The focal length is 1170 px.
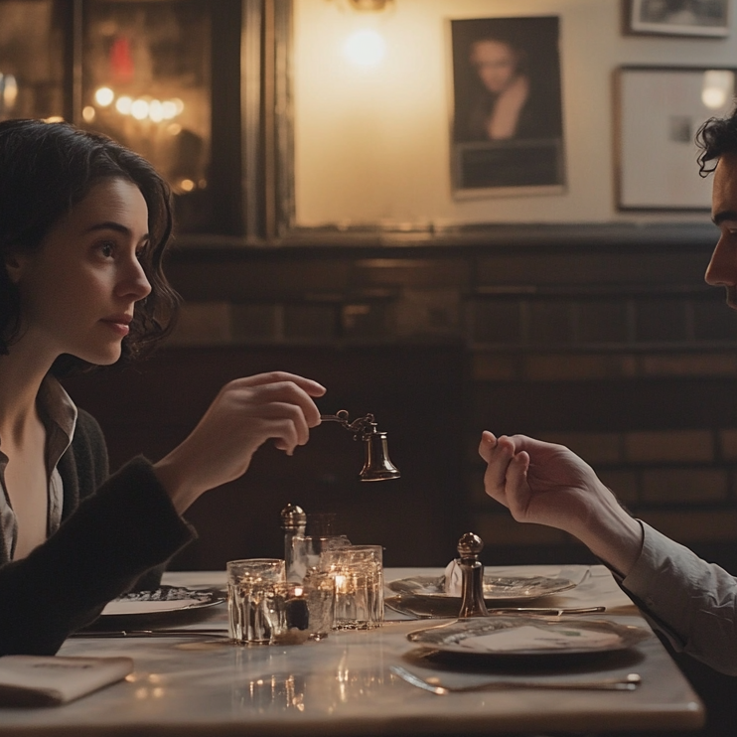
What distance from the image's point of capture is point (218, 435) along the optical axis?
139 centimetres

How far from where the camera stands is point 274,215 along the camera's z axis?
4.04 m

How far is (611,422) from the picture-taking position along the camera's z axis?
13.1ft

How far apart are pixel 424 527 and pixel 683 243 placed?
4.39 ft

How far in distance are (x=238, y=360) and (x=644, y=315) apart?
1405mm

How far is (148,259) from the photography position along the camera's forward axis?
2.10 metres

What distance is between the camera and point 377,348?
3.60 metres

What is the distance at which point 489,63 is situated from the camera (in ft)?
13.3

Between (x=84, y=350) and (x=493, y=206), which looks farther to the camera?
(x=493, y=206)

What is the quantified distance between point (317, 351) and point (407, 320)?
478 millimetres

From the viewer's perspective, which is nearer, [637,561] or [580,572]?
[637,561]

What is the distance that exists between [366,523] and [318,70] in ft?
5.23

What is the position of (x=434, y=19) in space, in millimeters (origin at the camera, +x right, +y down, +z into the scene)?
(228, -1200, 4057)

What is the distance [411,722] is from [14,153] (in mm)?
1122

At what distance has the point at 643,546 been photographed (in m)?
1.63

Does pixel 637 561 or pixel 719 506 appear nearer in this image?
pixel 637 561

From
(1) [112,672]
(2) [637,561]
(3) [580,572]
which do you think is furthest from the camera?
(3) [580,572]

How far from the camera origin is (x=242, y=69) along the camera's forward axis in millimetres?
4046

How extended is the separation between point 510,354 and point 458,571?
90.8 inches

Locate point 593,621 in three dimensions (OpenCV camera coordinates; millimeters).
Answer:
(284, 319, 1470)

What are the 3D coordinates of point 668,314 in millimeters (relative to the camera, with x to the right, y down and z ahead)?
(1025, -185, 3989)

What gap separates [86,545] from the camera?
1275mm

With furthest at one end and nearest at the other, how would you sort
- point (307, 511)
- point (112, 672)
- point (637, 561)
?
point (307, 511) > point (637, 561) > point (112, 672)
